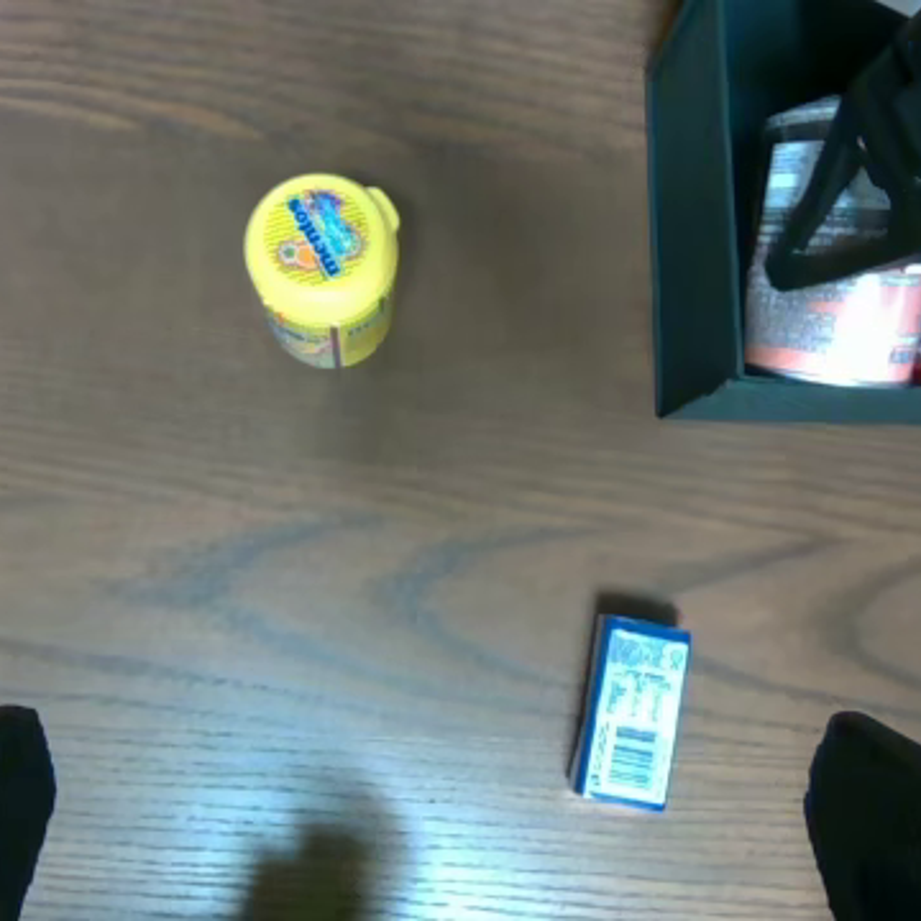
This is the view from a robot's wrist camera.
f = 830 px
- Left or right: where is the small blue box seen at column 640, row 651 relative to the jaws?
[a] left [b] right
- b
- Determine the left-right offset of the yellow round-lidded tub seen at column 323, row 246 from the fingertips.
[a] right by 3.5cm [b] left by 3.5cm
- b
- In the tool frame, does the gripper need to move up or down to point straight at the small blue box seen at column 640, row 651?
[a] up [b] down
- b
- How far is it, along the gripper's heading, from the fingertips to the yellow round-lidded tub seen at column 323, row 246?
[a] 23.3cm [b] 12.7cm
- a
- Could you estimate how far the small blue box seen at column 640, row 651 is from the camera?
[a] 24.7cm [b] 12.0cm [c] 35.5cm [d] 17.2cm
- c
